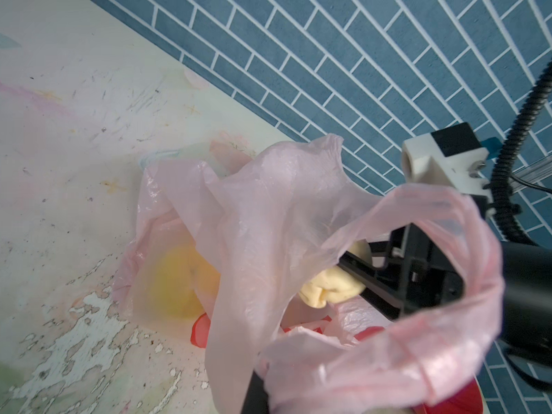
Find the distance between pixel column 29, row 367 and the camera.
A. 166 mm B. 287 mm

A. 166 mm

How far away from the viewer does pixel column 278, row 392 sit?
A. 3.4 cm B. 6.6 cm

B. 6.6 cm

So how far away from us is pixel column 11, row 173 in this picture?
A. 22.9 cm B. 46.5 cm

A. 22.9 cm

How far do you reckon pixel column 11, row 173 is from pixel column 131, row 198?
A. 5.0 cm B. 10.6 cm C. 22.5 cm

B. 10.6 cm

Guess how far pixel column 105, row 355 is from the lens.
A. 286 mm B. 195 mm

B. 195 mm

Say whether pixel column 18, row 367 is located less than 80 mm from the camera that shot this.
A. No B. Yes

A. No

